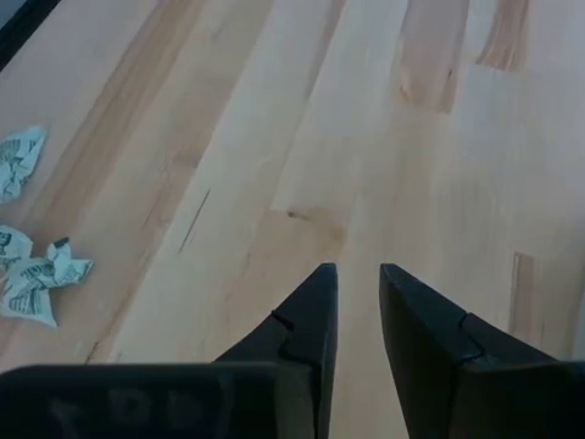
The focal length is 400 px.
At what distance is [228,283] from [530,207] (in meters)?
0.17

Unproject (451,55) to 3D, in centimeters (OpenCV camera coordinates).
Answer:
(10.7, -11.0, 25.6)

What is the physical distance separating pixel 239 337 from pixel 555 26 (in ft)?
0.98

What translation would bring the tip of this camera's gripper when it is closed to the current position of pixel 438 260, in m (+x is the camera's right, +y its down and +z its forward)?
(0.054, 0.003, 0.090)

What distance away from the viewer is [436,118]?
235 millimetres

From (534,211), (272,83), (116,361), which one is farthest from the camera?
(272,83)

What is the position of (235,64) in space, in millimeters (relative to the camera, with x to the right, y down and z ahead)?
(-35, -99, 256)

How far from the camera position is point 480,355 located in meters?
0.06

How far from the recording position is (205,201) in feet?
0.71

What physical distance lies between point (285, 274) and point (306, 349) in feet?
0.44

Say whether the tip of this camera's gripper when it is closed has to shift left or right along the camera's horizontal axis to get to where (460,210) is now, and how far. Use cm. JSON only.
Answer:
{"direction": "right", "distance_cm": 7.0}

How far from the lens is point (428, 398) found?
7.0 centimetres

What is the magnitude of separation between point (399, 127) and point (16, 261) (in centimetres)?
20.9

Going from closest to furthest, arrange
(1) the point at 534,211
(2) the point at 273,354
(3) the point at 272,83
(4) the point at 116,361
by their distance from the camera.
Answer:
(2) the point at 273,354 → (4) the point at 116,361 → (1) the point at 534,211 → (3) the point at 272,83

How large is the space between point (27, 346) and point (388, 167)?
195mm

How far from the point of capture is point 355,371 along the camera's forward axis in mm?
178

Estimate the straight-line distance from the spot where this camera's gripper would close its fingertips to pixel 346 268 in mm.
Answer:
90

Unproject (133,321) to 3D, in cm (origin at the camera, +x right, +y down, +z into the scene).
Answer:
(-7.3, 4.7, 19.1)

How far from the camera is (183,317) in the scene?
191 millimetres

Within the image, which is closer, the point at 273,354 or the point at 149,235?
the point at 273,354

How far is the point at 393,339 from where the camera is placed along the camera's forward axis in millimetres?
91

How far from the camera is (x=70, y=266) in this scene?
19.3cm

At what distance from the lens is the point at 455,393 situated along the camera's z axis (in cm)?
5.8

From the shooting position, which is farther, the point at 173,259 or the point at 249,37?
the point at 249,37

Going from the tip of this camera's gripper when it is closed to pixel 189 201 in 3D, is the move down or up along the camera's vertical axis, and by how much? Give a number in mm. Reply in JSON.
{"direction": "up", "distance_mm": 28}

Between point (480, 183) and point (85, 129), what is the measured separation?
0.743ft
